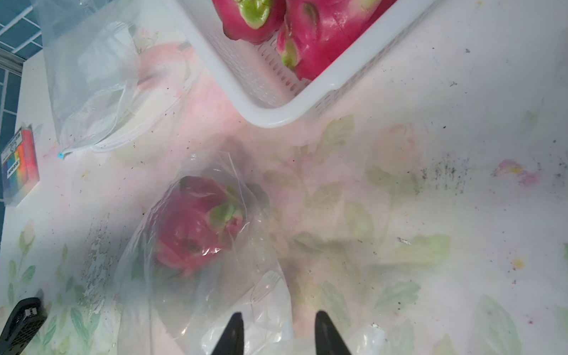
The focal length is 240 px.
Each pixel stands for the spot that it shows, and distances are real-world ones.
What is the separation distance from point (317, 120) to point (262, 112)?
113 mm

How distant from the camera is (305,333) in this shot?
9.56 inches

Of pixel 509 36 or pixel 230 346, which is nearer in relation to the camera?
pixel 230 346

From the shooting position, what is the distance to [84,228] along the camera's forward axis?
0.40 metres

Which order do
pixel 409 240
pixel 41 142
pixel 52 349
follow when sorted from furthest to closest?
pixel 41 142 > pixel 52 349 > pixel 409 240

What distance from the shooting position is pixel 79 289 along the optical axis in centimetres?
37.4

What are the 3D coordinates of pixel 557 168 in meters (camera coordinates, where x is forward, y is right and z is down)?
(0.201, 0.218, -0.007)

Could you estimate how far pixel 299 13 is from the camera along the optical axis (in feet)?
0.67

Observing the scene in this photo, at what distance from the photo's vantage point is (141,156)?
376 millimetres

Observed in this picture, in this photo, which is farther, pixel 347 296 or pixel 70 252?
pixel 70 252

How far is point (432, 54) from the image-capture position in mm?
251

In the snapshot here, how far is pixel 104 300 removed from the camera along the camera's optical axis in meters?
0.35

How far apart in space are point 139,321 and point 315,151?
32.4 centimetres

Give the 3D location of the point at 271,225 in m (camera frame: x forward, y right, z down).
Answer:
(0.278, -0.014, 0.053)

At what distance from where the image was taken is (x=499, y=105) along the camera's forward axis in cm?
22.3

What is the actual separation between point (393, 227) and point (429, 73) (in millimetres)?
147

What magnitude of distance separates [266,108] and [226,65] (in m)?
0.06
